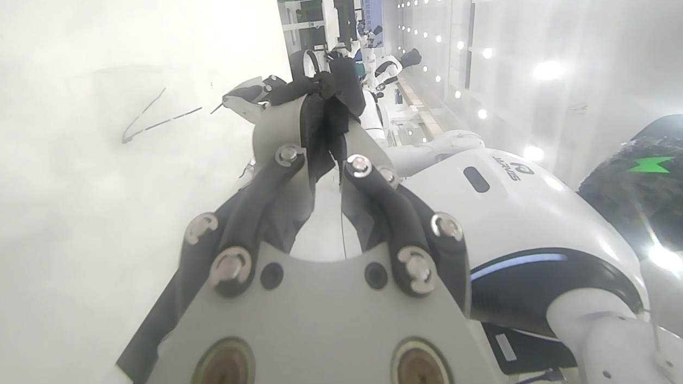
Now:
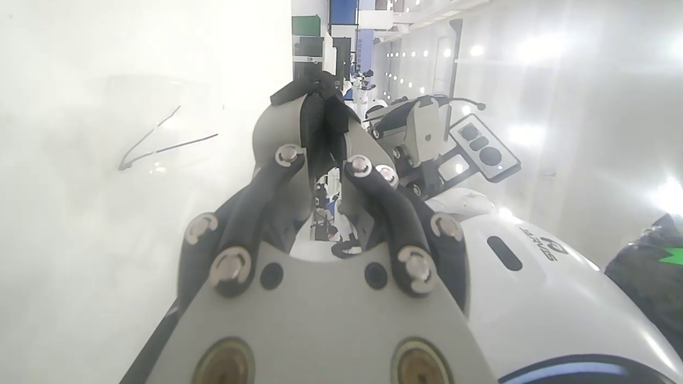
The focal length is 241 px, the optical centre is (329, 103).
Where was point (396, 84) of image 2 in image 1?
[410, 37]
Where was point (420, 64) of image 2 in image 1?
[435, 10]
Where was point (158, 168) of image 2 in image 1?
[155, 139]
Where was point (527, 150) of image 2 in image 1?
[554, 86]
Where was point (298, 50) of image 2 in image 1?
[300, 16]
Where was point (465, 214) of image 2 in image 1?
[452, 152]
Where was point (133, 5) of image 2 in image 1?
[98, 6]
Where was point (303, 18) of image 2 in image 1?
out of view
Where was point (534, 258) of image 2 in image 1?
[501, 181]
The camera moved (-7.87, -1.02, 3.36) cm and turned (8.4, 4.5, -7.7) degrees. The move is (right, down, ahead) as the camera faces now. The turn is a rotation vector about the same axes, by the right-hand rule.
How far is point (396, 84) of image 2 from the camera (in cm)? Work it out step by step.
In image 1: (410, 37)
Lens distortion: small
Corrected for the turn = (410, 37) rotated by (-8.4, -4.5, 7.7) degrees = (393, 84)
Shift in x = 393 - 396 = -3 px, too small to triangulate
Depth by eye ~ 689.3 cm
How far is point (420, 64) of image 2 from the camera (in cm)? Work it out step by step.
In image 1: (435, 10)
Lens distortion: small
Corrected for the turn = (435, 10) rotated by (-8.4, -4.5, 7.7) degrees = (418, 63)
Shift in x = 418 - 420 = -2 px, too small to triangulate
Depth by eye ~ 673.5 cm
